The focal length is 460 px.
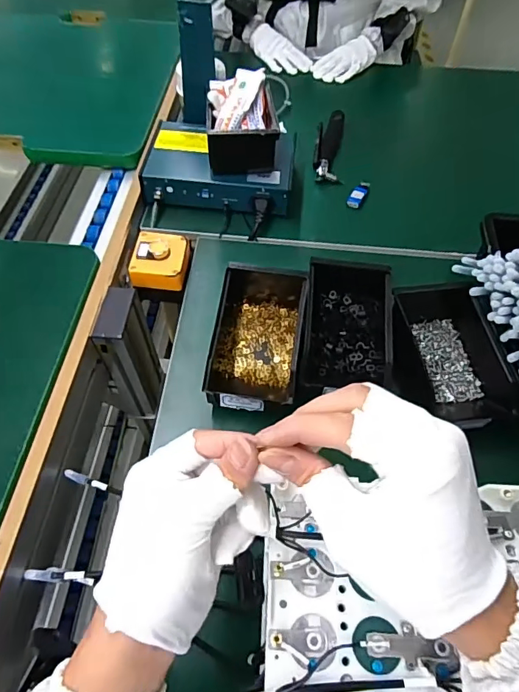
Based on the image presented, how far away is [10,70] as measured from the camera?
1.847m

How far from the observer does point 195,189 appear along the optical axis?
0.719 metres

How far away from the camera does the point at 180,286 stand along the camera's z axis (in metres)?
0.639

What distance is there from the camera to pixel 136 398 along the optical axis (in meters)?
0.702

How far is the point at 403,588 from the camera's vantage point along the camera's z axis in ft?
0.714

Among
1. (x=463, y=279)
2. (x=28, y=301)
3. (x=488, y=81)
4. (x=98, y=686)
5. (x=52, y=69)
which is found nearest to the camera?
(x=98, y=686)

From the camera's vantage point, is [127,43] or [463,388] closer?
[463,388]

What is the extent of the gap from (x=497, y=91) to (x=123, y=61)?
1635mm

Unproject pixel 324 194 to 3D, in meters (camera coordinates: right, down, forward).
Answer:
(0.113, -0.260, 0.797)

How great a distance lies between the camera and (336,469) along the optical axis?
0.777ft

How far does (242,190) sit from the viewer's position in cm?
71.8

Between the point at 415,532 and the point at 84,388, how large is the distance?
45.6 centimetres

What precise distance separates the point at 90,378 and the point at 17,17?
1907 mm

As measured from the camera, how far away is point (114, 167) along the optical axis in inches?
30.85

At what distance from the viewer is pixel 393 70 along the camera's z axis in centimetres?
111.5

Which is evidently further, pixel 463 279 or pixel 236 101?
pixel 236 101

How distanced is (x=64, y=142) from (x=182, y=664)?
2193 mm

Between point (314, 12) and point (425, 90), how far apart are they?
34.0 centimetres

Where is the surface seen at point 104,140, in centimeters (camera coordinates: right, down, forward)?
(-72.0, -95.5, 215.1)

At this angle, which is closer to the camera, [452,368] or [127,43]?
[452,368]

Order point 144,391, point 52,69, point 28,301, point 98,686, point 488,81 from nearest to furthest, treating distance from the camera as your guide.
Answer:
1. point 98,686
2. point 28,301
3. point 144,391
4. point 488,81
5. point 52,69

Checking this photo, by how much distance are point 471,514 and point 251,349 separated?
1.342 ft

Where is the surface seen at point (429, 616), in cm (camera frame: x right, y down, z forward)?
(7.9, 12.6, 21.6)
